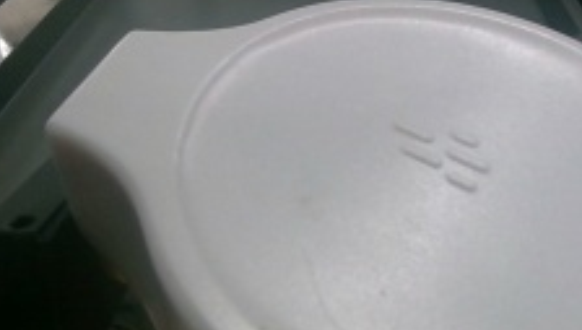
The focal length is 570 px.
Q: From where this photo was taken, how far away is the point at x=562, y=22? No need to be exact.
A: 11 inches.
Q: What is the distance between the point at x=326, y=266 and the point at x=562, y=22, measured point to point? No need to be exact.
A: 11 inches.
Q: Give the 3D distance separating the point at x=157, y=232 and the point at x=229, y=84. No need to be exact.
A: 1 inch.
Q: Compute the depth of the point at x=505, y=209 in camera coordinates. No need to be exact.
A: 3 inches.
Q: I'd like the distance from the camera to the point at x=562, y=157. No need to be exact.
A: 3 inches.
Q: How long would a straight line from the point at x=562, y=157 to the point at x=193, y=258 be? No need to be exact.
A: 2 inches.
Q: Please tell me the depth of the point at x=229, y=84 as seen from the camera. No need to be exact.
A: 3 inches.
